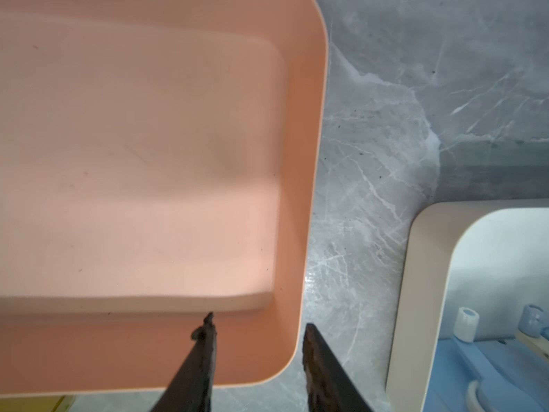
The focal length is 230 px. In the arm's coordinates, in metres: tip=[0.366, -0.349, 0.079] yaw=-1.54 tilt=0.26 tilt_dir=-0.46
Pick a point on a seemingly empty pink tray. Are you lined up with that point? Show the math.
Seemingly empty pink tray: pixel (117, 144)
Spot straight below the gripper: (250, 260)
Offset right in the image ≈ -0.074 m
Offset up in the image ≈ 0.071 m
Image right, in the arm's axes = (cos(yaw), sin(yaw)) = (cos(-1.54), sin(-1.54)) = (0.031, -1.000)
Image up, in the arm's axes = (-sin(yaw), cos(yaw)) = (1.000, 0.031)
Move = offset right × image right + offset up × image up = -0.074 × (0.031, -1.000) + 0.071 × (1.000, 0.031) = (0.069, 0.076) m
Goal = tip + move = (0.366, -0.349) + (0.069, 0.076) = (0.435, -0.273) m
Length of the move = √(0.069² + 0.076²) = 0.103 m
Lined up (within 0.02 m)? 0.103 ≥ 0.02, so no
